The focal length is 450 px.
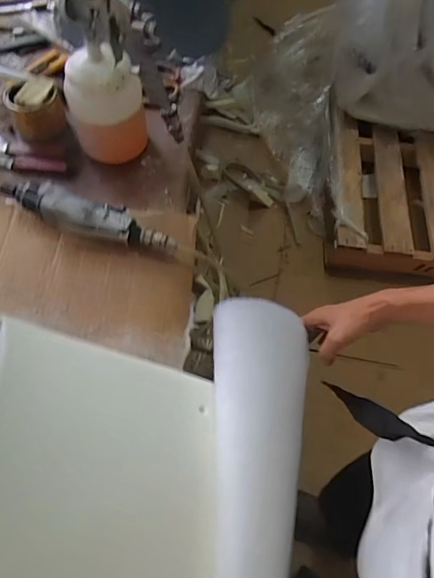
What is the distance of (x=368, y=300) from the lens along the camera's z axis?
1.878 ft

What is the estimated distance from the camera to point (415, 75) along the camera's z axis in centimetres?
143.0

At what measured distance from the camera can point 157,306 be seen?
59.2cm

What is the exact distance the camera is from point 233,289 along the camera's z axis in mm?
1469

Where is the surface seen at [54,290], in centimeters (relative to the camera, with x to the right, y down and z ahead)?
(-21.5, 0.3, 59.4)

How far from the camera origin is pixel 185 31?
1.105 metres

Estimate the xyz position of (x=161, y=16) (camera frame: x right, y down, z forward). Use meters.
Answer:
(-0.133, -0.652, 1.078)

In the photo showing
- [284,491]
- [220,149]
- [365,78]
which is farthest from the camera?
[220,149]

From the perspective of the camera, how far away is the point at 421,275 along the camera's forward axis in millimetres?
1449

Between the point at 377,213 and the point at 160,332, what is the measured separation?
1.088 m

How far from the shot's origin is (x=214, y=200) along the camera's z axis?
1.613 m

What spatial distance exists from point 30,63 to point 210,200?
84.8 centimetres

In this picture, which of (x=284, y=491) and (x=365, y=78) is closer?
(x=284, y=491)

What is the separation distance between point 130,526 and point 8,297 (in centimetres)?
32.0

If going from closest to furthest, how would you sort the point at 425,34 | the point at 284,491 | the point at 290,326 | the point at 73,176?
the point at 284,491, the point at 290,326, the point at 73,176, the point at 425,34

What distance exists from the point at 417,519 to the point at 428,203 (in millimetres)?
1343

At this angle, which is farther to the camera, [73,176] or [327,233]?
[327,233]

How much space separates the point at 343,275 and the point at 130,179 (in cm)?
97.5

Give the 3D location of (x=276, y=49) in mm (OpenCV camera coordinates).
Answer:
(251, -1009, 1892)

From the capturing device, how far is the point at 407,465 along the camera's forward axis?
0.465 metres

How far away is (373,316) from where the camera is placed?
1.855 feet

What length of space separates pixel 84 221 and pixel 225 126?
4.373 ft

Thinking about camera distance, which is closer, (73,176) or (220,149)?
(73,176)
